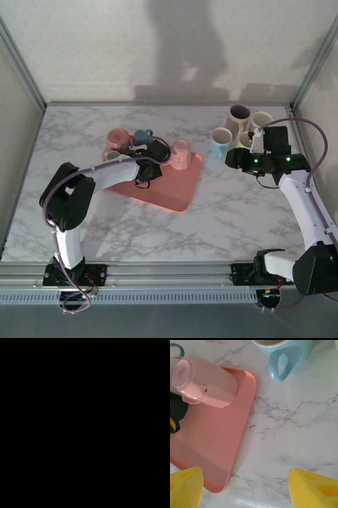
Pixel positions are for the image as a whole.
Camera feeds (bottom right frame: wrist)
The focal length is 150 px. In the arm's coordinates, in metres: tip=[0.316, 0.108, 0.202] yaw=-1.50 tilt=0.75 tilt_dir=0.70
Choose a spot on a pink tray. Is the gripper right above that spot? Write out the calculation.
Pink tray: pixel (218, 450)
Going straight down, the gripper lands at: (299, 453)
Error right in the image ≈ -0.171 m
Error up in the image ≈ -0.002 m
Image right, in the arm's axes = (cos(yaw), sin(yaw)) = (cos(-1.50), sin(-1.50)) = (0.071, -0.997)
Image up, in the arm's axes = (-sin(yaw), cos(yaw)) = (0.997, 0.071)
Move = error right × image right + error up × image up = -0.171 × (0.071, -0.997) + (-0.002) × (0.997, 0.071) = (-0.014, 0.170) m
Goal = tip + move = (0.316, 0.108) + (-0.014, 0.170) = (0.302, 0.278) m
Distance to move = √((-0.014)² + 0.170²) = 0.171 m
Lined up (within 0.02 m)? 0.171 ≥ 0.02, so no
